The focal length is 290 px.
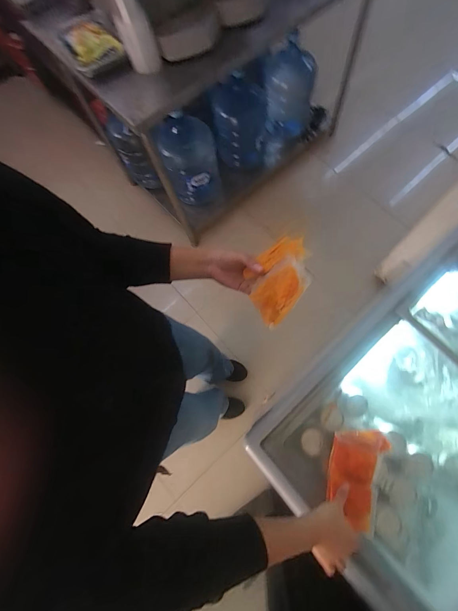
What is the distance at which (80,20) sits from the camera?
3.240ft

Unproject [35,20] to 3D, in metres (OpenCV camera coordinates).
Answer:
(-0.701, -1.058, 1.091)

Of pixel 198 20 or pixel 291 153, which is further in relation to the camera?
pixel 291 153

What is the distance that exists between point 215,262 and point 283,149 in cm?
161.5

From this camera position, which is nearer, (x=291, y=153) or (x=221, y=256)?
(x=221, y=256)

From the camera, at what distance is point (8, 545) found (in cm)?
33.6

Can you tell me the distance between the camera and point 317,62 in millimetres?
1370

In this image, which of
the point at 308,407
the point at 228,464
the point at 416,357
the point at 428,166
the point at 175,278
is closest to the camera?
the point at 175,278

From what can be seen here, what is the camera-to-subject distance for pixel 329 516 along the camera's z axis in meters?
0.466

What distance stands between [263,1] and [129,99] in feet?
1.844

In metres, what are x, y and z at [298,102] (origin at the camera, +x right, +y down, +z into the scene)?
(0.409, -1.157, 1.563)

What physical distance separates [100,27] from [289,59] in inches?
34.55

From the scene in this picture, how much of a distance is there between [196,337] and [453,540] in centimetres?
81.1

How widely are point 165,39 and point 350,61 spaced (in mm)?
1183

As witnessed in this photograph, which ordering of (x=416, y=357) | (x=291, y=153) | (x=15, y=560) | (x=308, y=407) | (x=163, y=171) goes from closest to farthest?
(x=15, y=560) → (x=308, y=407) → (x=416, y=357) → (x=163, y=171) → (x=291, y=153)

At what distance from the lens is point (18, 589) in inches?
11.93

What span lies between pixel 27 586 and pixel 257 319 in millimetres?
1339

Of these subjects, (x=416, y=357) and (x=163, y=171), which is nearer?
(x=416, y=357)

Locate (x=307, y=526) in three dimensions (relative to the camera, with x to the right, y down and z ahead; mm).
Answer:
(127, 343, 446)

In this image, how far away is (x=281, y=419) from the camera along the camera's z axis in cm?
60.5

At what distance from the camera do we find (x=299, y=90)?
4.894ft

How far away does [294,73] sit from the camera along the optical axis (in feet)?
4.632

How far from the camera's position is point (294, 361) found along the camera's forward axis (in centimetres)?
148.0
